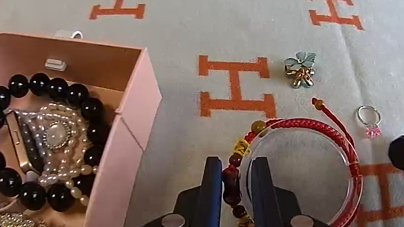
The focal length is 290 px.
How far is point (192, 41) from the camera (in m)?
0.196
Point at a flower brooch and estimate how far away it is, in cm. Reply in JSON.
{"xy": [297, 70], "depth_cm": 17.6}
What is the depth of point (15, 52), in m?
0.144
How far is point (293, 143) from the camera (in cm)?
15.9
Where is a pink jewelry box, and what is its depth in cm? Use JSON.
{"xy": [133, 104], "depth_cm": 12.8}
